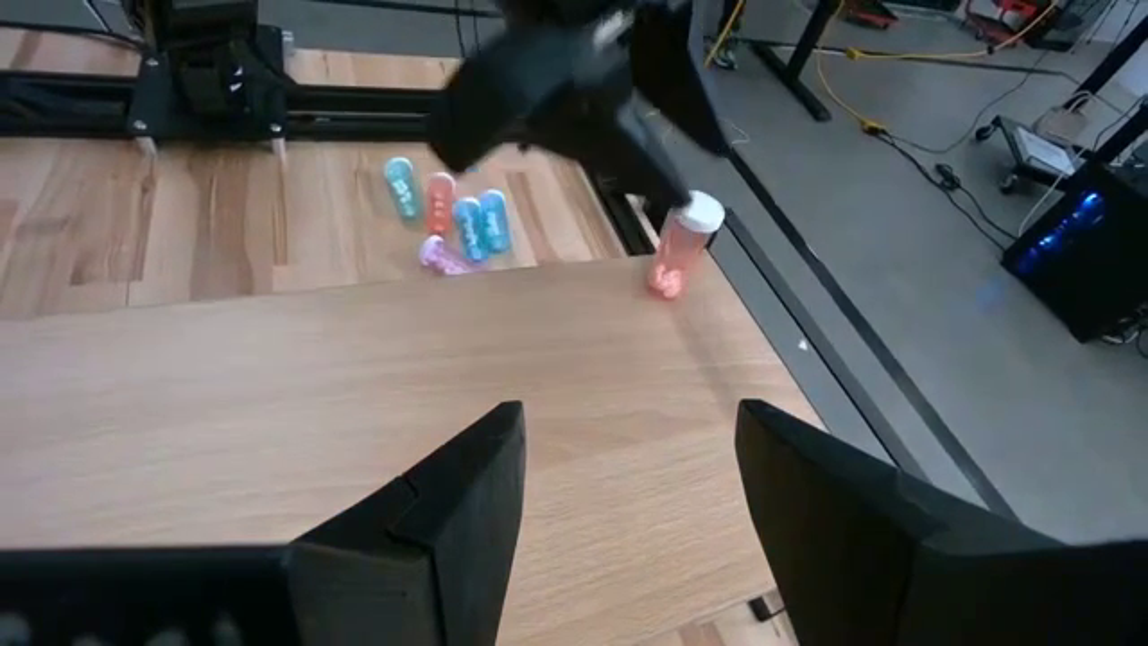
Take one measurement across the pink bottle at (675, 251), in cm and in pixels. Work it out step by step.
Physical size ~ 6.3 cm
Edges: (653, 290), (708, 195)
Apparent size = sqrt((708 - 653)**2 + (290 - 195)**2) = 110 px
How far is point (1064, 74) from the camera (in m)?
4.06
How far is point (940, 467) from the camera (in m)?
1.59
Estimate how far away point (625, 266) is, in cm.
34.8
